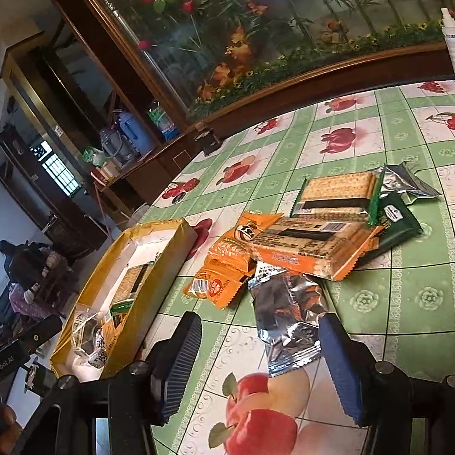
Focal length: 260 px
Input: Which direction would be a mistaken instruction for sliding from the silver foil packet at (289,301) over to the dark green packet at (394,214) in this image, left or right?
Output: left
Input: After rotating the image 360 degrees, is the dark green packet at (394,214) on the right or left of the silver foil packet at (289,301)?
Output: right
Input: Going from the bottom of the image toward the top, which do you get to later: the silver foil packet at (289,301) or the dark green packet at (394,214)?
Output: the dark green packet
